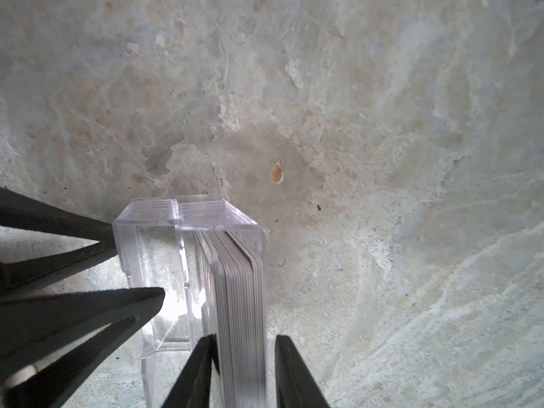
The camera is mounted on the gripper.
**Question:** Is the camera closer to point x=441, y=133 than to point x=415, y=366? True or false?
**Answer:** true

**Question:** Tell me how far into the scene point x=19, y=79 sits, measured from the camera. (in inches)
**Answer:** 4.8 inches

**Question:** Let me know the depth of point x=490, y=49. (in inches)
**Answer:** 5.6 inches

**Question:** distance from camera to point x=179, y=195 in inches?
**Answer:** 5.6 inches

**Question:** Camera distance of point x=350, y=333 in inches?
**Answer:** 6.6 inches

